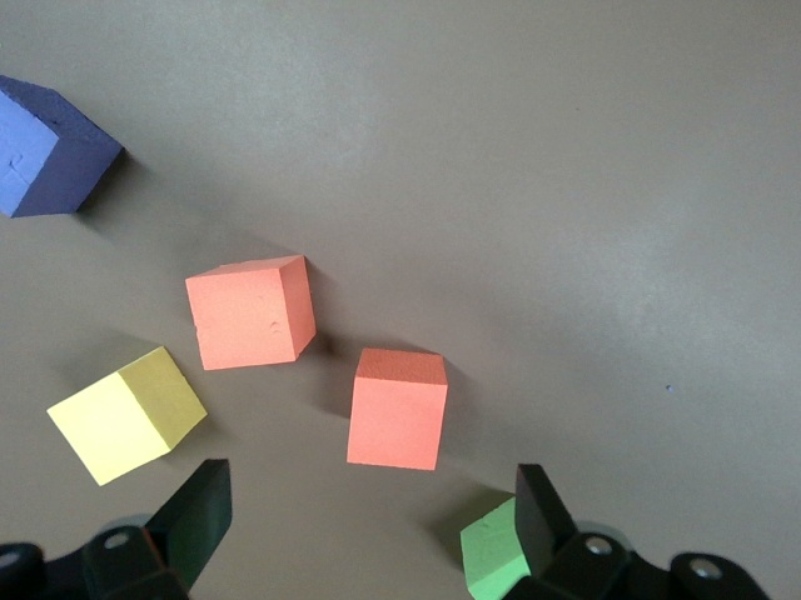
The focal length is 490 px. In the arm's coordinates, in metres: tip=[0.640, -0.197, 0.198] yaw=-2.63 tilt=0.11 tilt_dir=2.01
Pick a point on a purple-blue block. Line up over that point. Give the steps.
Purple-blue block: at (44, 148)
Going straight down, the gripper lands at: (392, 334)
Error right in the picture ~ -0.198 m
Error up in the picture ~ 0.132 m
Picture right, in the arm's axes = (cos(yaw), sin(yaw)) = (cos(-2.63), sin(-2.63)) = (-0.872, -0.490)
Picture up, in the arm's axes = (-sin(yaw), cos(yaw)) = (0.490, -0.872)
Move = error right * picture right + error up * picture up = -0.198 * (-0.872, -0.490) + 0.132 * (0.490, -0.872) = (0.237, -0.018) m
New position = tip + move = (0.640, -0.197) + (0.237, -0.018) = (0.877, -0.215) m
Distance to move = sqrt(0.237**2 + (-0.018)**2) = 0.238 m
Lined up before moving (within 0.02 m)? 0.238 >= 0.02, so no
